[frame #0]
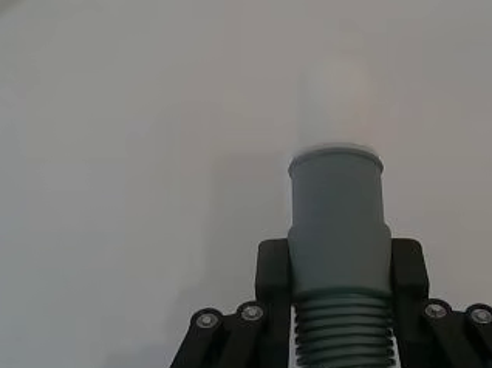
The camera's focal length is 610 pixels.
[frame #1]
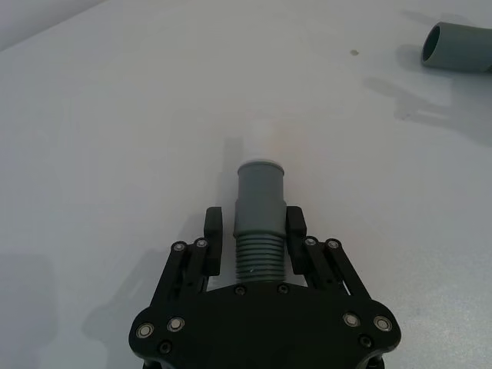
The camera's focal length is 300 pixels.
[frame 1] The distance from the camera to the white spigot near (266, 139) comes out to 8.0 in.
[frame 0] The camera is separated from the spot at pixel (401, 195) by 8.7 in.
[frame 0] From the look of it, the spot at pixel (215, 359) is 5.5 in from the camera.
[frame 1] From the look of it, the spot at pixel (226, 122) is 8.3 in from the camera.
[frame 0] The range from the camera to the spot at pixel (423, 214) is 8.4 in.
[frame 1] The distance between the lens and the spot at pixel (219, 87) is 8.8 in.
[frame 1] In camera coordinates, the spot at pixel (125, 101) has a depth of 8.6 in.
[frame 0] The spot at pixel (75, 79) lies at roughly 11.4 in from the camera.
